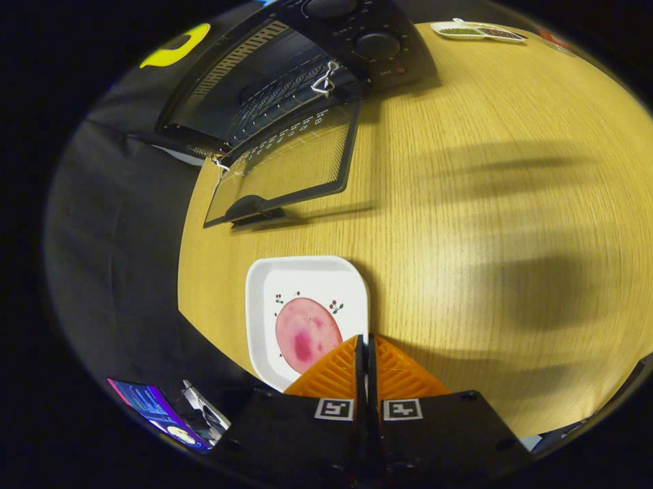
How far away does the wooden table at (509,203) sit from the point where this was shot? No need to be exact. Close to 10 cm.
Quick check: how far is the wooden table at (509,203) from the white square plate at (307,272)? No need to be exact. It's about 16 cm.
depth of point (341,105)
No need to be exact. Around 16 cm.
